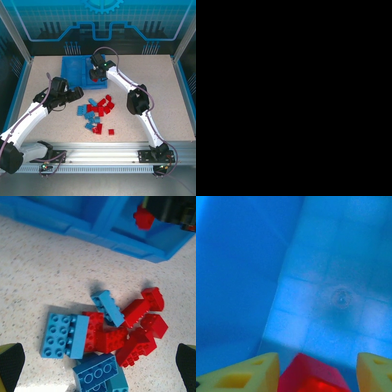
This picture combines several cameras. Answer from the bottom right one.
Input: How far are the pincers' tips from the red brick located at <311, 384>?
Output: 0.015 metres
